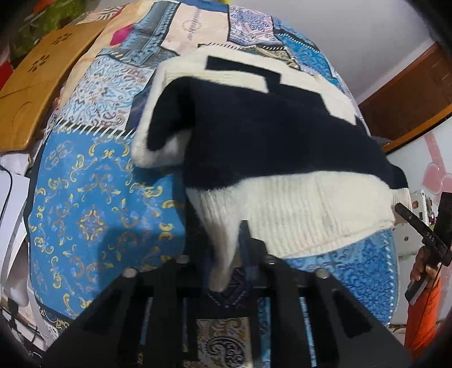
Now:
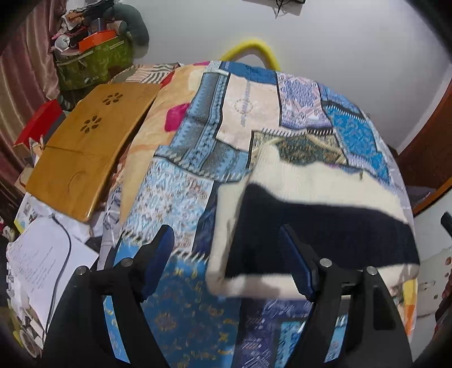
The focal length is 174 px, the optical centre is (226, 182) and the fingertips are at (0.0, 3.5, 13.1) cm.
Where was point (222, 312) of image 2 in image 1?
[160, 192]
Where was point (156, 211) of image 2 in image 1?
[91, 94]
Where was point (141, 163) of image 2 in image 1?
[84, 68]
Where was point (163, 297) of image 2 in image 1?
[89, 189]
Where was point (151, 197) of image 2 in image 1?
[87, 83]
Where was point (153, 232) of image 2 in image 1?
[84, 116]
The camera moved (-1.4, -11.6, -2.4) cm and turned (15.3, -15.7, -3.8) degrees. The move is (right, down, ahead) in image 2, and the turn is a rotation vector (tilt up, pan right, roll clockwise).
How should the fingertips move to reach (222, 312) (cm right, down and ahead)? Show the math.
Same point in image 1: (160, 192)
Lens distortion: too large to triangulate
Depth by eye ≈ 16.9 cm
Right of the camera ≈ -0.5 cm
Down from the camera ≈ 15.9 cm
Offset = (right, down, depth) − fingertips = (-0.5, 15.9, 16.9) − (0.0, 3.5, 13.1) = (-0.5, 12.4, 3.8) cm
Would closing now pinch that exact spot? no
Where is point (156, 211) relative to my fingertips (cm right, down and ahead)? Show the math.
Same point in image 1: (91, 94)
Lens distortion: too large to triangulate
Depth by eye ≈ 24.0 cm
Right of the camera ≈ -10.4 cm
Down from the camera ≈ 4.3 cm
Offset = (right, down, depth) − fingertips = (-10.4, 4.3, 24.0) − (0.0, 3.5, 13.1) = (-10.4, 0.8, 10.9) cm
Would closing now pinch that exact spot? no
